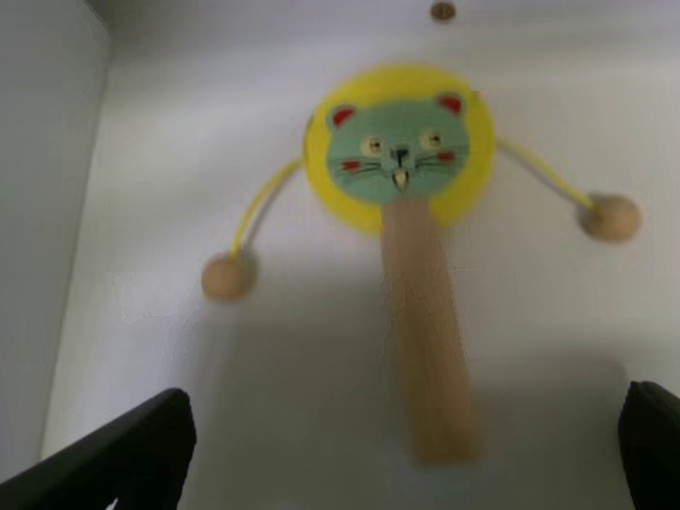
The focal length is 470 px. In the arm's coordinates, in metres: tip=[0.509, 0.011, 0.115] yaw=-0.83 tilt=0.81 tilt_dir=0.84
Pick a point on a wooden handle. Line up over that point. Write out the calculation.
Wooden handle: at (425, 323)
Where the gripper would land: (385, 402)
Gap right in the picture ≈ 0.010 m
Gap up in the picture ≈ 0.018 m
Picture right, in the arm's axes = (cos(yaw), sin(yaw)) = (cos(-0.83), sin(-0.83)) = (0.675, -0.738)
Picture up, in the arm's axes = (-sin(yaw), cos(yaw)) = (0.738, 0.675)
Move = gap right × picture right + gap up × picture up = 0.010 × (0.675, -0.738) + 0.018 × (0.738, 0.675) = (0.020, 0.005) m
Goal = tip + move = (0.509, 0.011) + (0.020, 0.005) = (0.529, 0.016) m
Distance to move = √(0.020² + 0.005²) = 0.021 m
Lined up before the move (within 0.02 m)? 0.021 ≥ 0.02, so no
